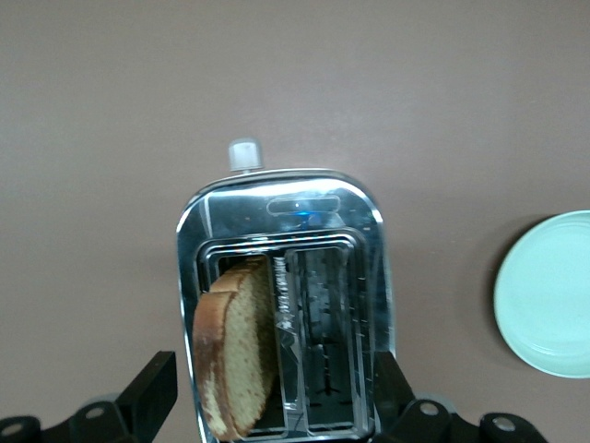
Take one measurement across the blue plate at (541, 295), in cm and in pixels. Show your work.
Physical size ~ 17.7 cm
Opposite edges: (542, 222), (542, 370)
Size in the image = 370 - 222 = 148 px
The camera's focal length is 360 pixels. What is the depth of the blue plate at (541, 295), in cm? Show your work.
Depth = focal length * physical size / size in the image = 360 * 17.7 / 148 = 43.1 cm
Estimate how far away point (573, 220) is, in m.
0.41
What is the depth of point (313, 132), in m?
0.42
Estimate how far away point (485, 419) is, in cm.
10.0
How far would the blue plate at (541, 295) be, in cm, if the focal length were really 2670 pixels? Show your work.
Depth = focal length * physical size / size in the image = 2670 * 17.7 / 148 = 319.3 cm
